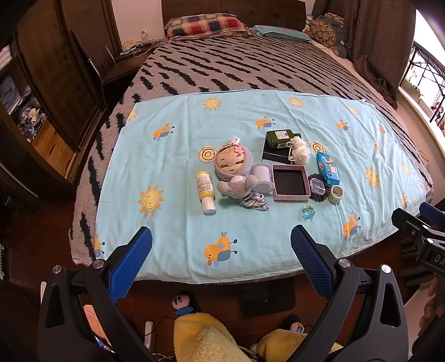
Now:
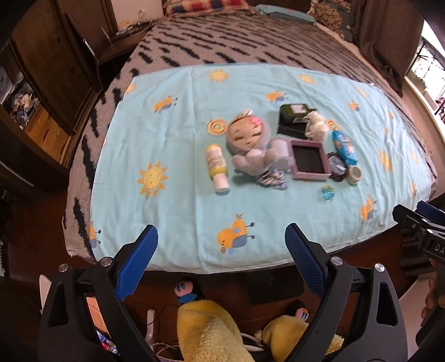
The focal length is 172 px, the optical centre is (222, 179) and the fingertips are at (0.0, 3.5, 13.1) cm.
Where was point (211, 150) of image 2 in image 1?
[200, 176]
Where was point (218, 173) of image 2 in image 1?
[206, 197]
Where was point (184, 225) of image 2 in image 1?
[176, 240]
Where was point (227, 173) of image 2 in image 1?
[214, 197]
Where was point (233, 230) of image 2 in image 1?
[218, 246]
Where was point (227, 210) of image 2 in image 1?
[213, 228]
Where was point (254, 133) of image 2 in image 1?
[237, 161]
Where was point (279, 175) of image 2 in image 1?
[260, 198]
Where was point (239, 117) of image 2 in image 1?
[225, 146]
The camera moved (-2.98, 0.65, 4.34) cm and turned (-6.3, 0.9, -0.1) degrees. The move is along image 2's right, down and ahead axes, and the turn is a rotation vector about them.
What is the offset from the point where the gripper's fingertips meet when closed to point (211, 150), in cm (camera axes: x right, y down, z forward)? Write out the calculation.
Match in image 1: (200, 176)
Lens distortion: small
Corrected for the turn = (200, 176) rotated by (6.3, -0.9, 0.1) degrees = (197, 157)
Parallax in x = 197 - 211 = -14 px
Pixels from centre = 197 - 222 = -25 px
Depth = (focal length * move right - pixels from centre * move ahead) / parallax = (172 * (-2.98) - (-25) * 4.34) / (-14) = (-512.56 - (-108.5)) / (-14) = -404.06 / (-14) = 28.9 cm
Right of the camera = (x - centre x) * depth / focal length = (211 - 222) * 28.9 / 172 = -1.8 cm
Down from the camera = (y - centre y) * depth / focal length = (150 - 179) * 28.9 / 172 = -4.9 cm
Offset = (right, down, depth) - fingertips = (-1.8, -4.9, 28.9) - (0.0, 3.5, 13.1) = (-1.8, -8.4, 15.8) cm
Between the fingers? no
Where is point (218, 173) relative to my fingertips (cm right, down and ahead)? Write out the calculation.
Match in image 1: (206, 197)
Lens distortion: small
Corrected for the turn = (206, 197) rotated by (6.3, -0.9, 0.1) degrees = (203, 178)
Parallax in x = 203 - 218 = -15 px
Pixels from centre = 203 - 222 = -19 px
Depth = (focal length * move right - pixels from centre * move ahead) / parallax = (172 * (-2.98) - (-19) * 4.34) / (-15) = (-512.56 - (-82.46)) / (-15) = -430.1 / (-15) = 28.7 cm
Right of the camera = (x - centre x) * depth / focal length = (218 - 222) * 28.7 / 172 = -0.7 cm
Down from the camera = (y - centre y) * depth / focal length = (173 - 179) * 28.7 / 172 = -1.0 cm
Offset = (right, down, depth) - fingertips = (-0.7, -1.0, 28.7) - (0.0, 3.5, 13.1) = (-0.7, -4.5, 15.6) cm
Between the fingers? no
